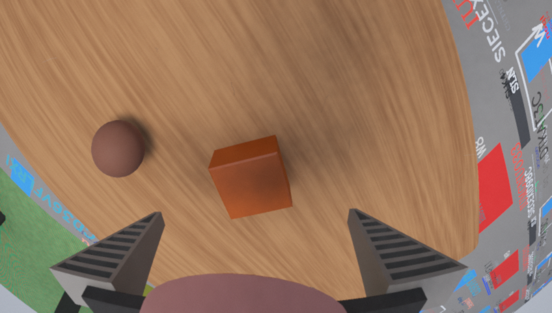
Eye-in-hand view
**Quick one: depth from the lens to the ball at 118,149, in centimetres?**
14.5 cm

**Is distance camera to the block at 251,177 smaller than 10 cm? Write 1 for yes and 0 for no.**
0

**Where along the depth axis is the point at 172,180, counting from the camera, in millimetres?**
199 mm

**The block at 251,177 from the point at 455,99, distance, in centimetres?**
16.9 cm

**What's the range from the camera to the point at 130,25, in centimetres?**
14.1 cm

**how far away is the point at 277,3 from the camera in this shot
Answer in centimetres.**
14.2 cm

